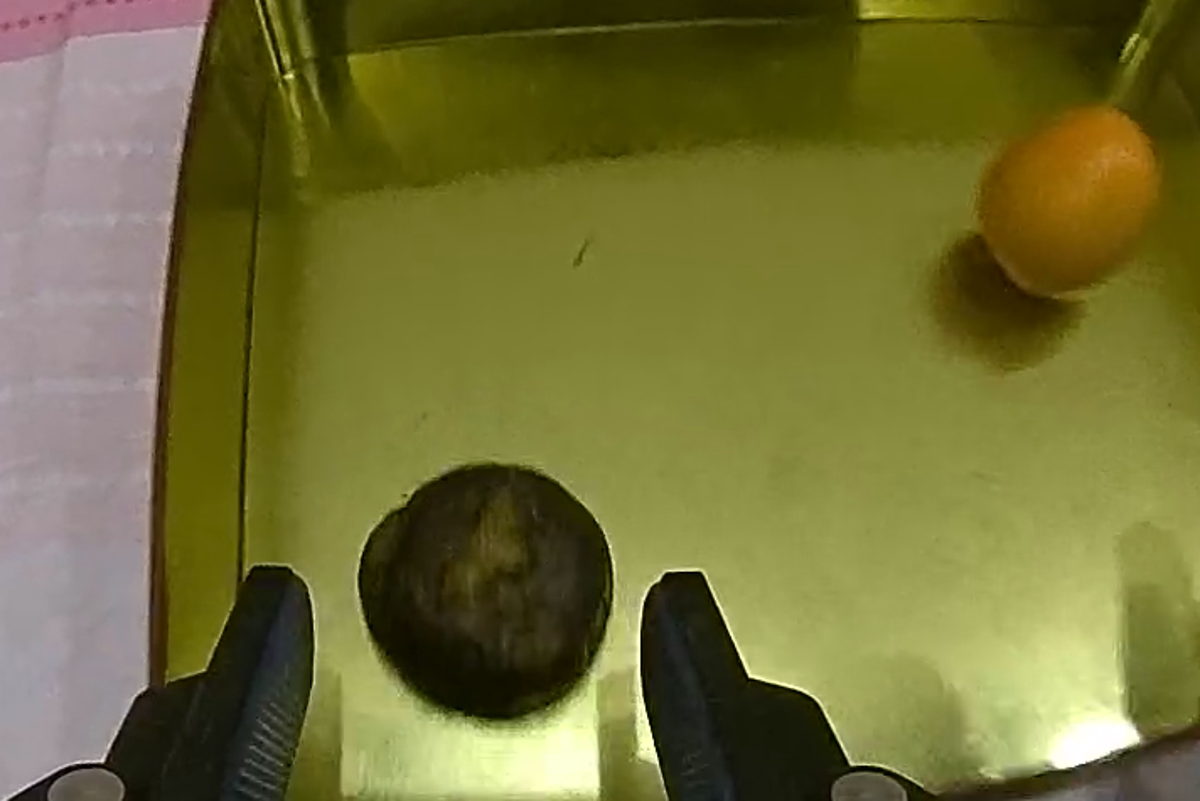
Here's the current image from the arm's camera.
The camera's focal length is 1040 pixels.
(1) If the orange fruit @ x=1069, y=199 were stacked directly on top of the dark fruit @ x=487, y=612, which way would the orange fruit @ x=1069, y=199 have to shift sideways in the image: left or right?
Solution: Left.
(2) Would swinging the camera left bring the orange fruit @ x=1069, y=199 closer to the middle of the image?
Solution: No.
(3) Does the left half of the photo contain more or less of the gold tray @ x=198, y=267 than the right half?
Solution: More.
